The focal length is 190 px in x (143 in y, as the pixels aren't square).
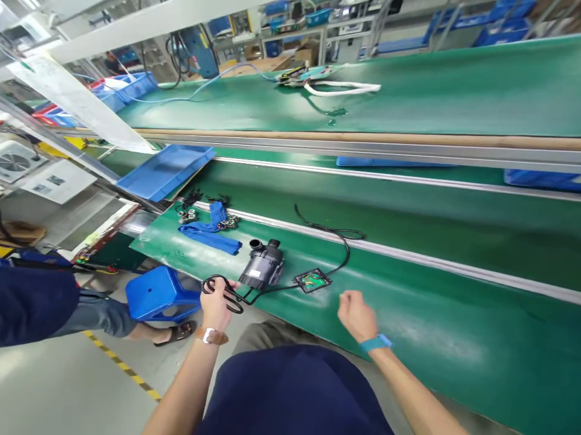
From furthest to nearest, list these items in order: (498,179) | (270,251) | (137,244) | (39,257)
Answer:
(39,257), (498,179), (137,244), (270,251)

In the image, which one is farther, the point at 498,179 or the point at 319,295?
the point at 498,179

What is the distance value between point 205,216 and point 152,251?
0.330 metres

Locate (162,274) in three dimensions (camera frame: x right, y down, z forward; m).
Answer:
(-0.784, 0.467, 1.024)

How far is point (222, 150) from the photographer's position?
3.833 feet

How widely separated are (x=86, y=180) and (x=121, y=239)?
2.093ft

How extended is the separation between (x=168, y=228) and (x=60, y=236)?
2.731ft

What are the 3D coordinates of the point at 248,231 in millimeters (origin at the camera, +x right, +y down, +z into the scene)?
(-183, 79, 808)

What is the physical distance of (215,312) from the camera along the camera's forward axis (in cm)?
37.1

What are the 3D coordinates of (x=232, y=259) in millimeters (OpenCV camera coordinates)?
(-235, 228, 736)

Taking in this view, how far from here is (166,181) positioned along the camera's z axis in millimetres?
922

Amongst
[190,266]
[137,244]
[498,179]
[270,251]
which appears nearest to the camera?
[270,251]

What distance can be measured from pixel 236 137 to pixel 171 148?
1.096 meters

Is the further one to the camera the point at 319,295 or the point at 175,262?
the point at 175,262

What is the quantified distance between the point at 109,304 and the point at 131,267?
302 mm

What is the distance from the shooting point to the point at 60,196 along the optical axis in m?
0.886

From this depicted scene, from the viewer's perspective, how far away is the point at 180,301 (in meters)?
0.976

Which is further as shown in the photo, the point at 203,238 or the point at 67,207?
the point at 67,207

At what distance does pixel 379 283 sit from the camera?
66.2cm

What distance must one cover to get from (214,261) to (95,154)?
8.985 feet

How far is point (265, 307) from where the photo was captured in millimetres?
624

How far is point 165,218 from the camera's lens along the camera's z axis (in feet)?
2.936

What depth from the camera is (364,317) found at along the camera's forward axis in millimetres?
467
